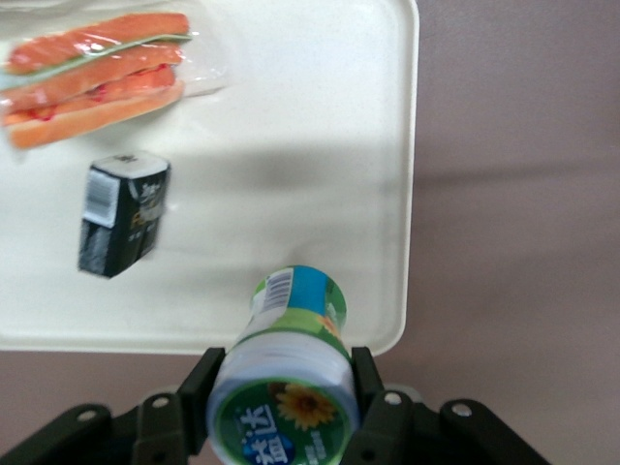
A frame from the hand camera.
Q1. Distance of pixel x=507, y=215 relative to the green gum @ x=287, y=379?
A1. 20.9 centimetres

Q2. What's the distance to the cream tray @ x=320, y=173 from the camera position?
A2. Depth: 25.8 centimetres.

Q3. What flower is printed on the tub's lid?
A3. A yellow, daisy-like flower is printed on it.

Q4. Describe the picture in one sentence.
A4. A black gripper is at a plastic tub with a green label, beside a pale tray holding a wrapped sandwich and a small dark carton.

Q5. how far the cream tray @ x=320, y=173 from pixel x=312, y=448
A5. Straight line: 17.4 centimetres.

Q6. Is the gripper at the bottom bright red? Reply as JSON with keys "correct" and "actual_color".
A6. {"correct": false, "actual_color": "black"}

